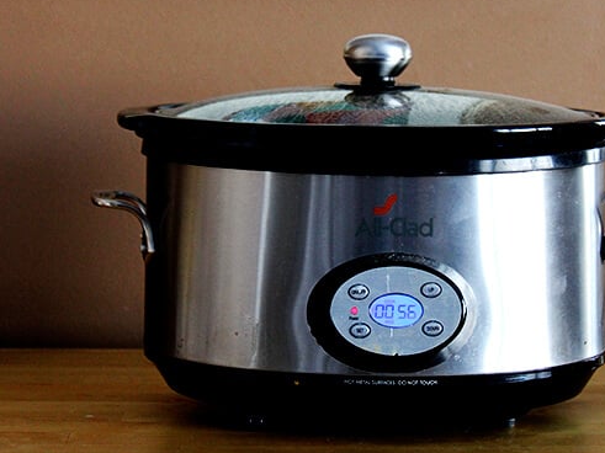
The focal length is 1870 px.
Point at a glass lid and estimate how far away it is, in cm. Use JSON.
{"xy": [378, 100], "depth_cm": 143.6}
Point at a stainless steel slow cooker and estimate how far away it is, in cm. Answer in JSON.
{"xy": [375, 251], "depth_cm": 137.5}
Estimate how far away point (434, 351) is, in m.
1.38
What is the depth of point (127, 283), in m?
1.71
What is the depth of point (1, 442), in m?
1.42
